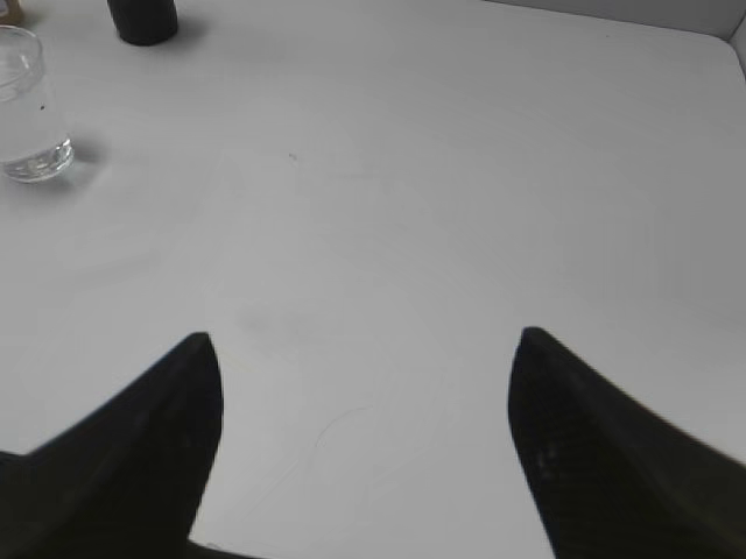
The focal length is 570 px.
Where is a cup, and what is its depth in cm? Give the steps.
Position in the image: (35, 142)
Endpoints: (36, 36), (36, 181)
Size in the image = 181 − 36 = 145 px
Actual size ≈ 10.4 cm
Distance from the camera = focal length × actual size / size in the image = 570 × 10.4 / 145 = 40.9 cm
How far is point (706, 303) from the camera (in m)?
0.41
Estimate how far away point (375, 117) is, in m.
0.51
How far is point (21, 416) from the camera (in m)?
0.33
